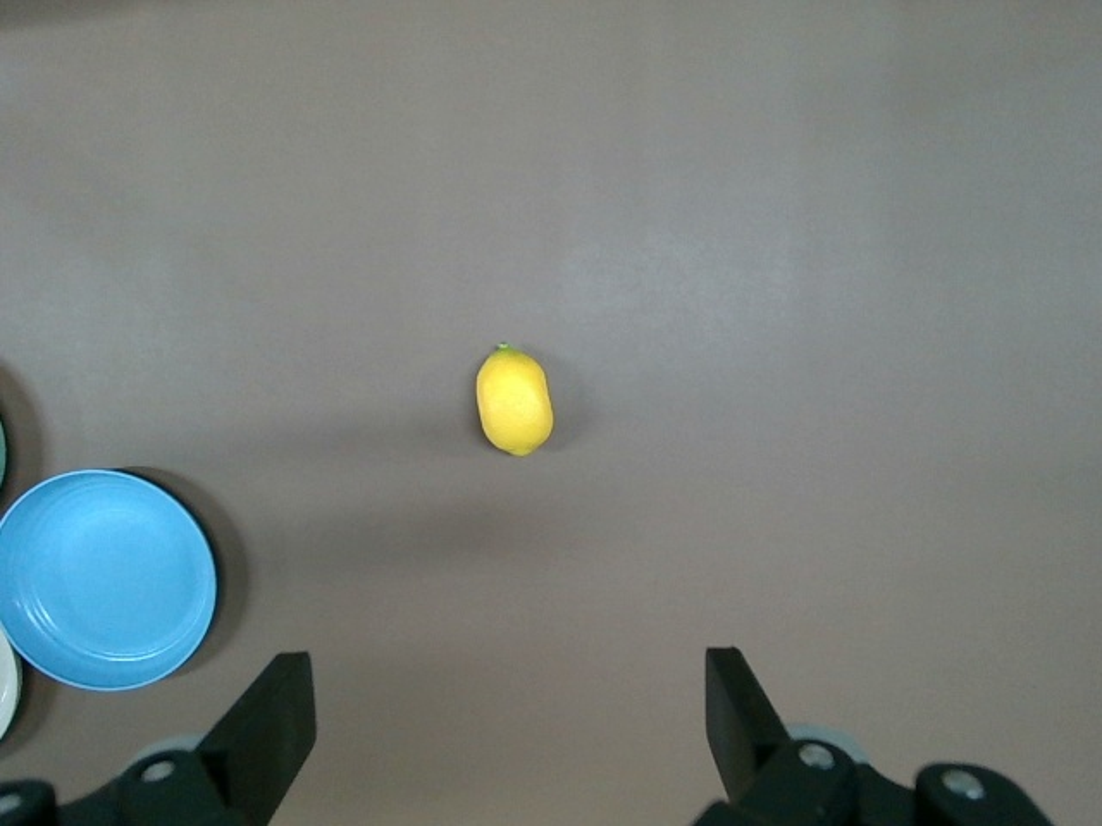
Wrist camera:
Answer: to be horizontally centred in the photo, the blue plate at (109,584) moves right.
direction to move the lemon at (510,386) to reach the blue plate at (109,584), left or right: left
